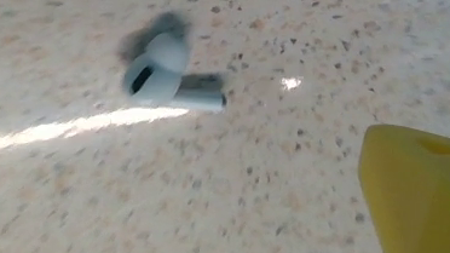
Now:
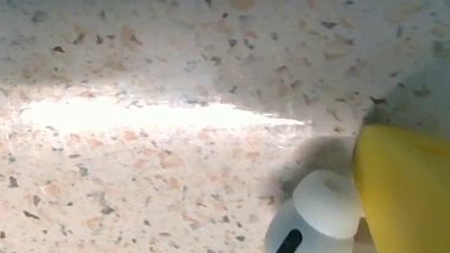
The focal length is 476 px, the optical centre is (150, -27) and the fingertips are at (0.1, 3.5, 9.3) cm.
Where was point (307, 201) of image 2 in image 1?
[156, 50]
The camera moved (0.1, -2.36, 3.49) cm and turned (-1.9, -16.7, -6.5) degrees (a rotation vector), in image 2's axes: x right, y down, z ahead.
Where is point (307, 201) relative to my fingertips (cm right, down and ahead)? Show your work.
In image 1: (156, 50)
Lens distortion: small
Without the rotation = (156, 50) rotated by (1.9, 16.7, 6.5) degrees = (290, 45)
Parallax in y = 45 - 201 = -156 px
Pixels from centre = 45 - (-27) = 72 px
Depth = (focal length × move down - pixels from centre × move ahead) / parallax = (476 × (-2.36) - 72 × 3.49) / (-156) = (-1123.36 - 251.28) / (-156) = -1374.64 / (-156) = 8.8 cm
Right of the camera = (x - centre x) × depth / focal length = (307 - 150) × 8.8 / 476 = 2.9 cm
Down from the camera = (y - centre y) × depth / focal length = (201 - (-27)) × 8.8 / 476 = 4.2 cm
Offset = (right, down, depth) - fingertips = (2.9, 4.2, 8.8) - (0.1, 3.5, 9.3) = (2.8, 0.7, -0.5) cm
Would the fingertips close on that exact spot? maybe
